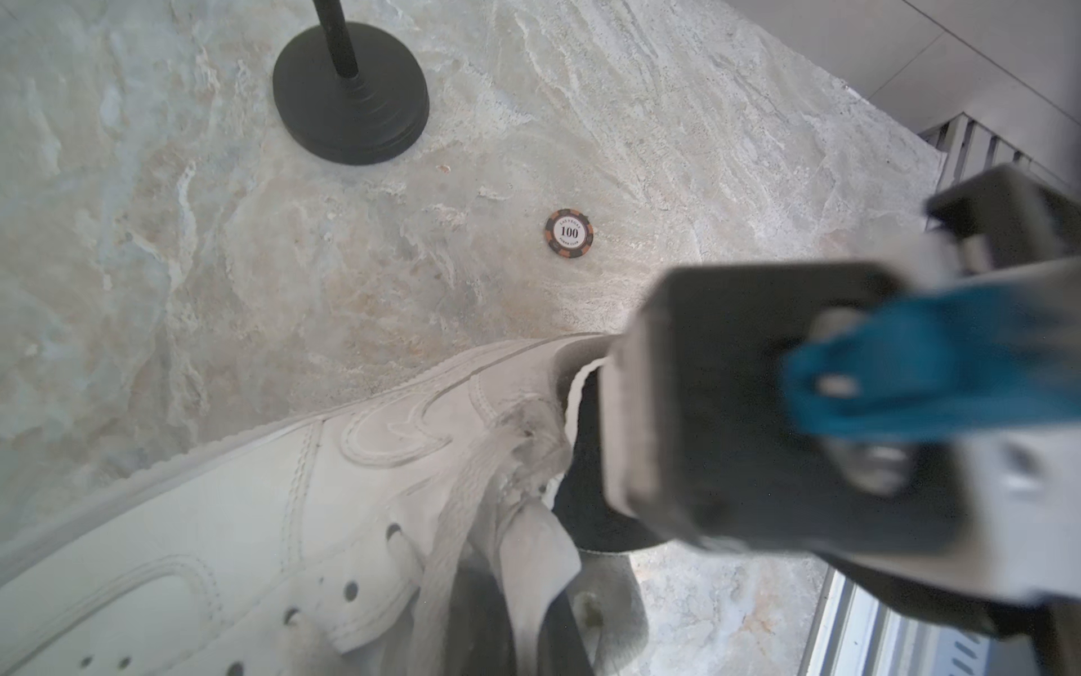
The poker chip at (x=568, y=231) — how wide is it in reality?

0.040 m

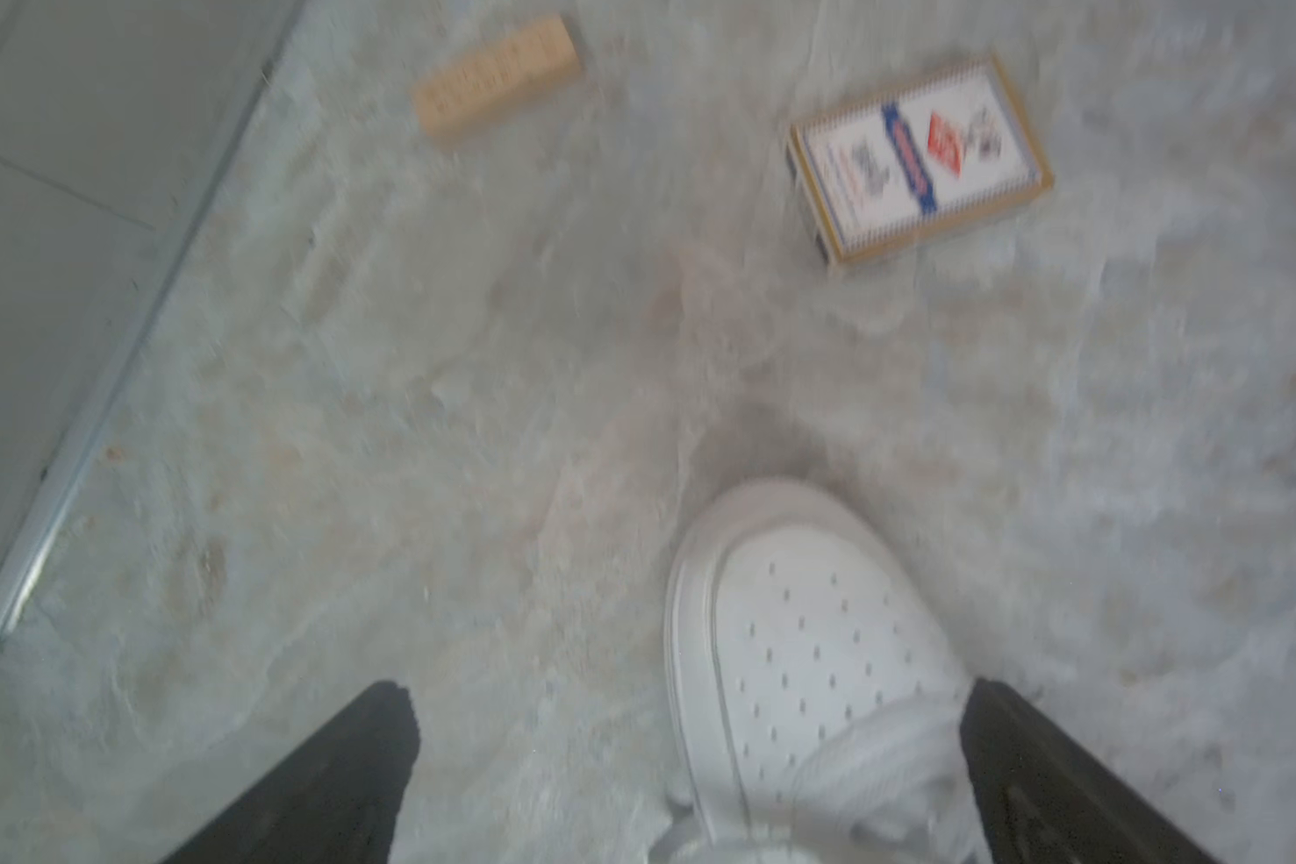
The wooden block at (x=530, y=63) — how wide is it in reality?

0.030 m

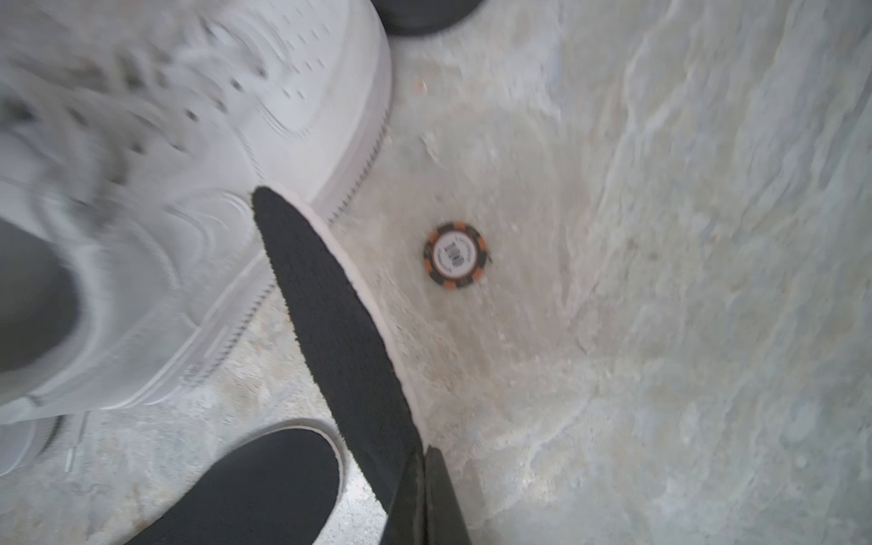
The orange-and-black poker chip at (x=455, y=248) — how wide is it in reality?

0.040 m

